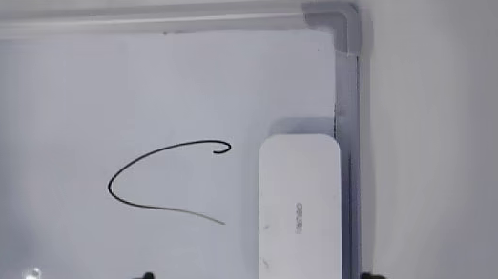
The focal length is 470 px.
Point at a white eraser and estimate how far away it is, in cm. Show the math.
Position in the image: (300, 167)
Opposite edges: (259, 220), (341, 220)
Size in pixels = 341 - 259 = 82 px
True size ≈ 6.0 cm
Distance = focal length · true size / size in pixels = 470 · 6.0 / 82 = 34.4 cm
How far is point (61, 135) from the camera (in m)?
0.404
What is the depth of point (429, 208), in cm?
37.3
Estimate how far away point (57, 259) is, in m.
0.395
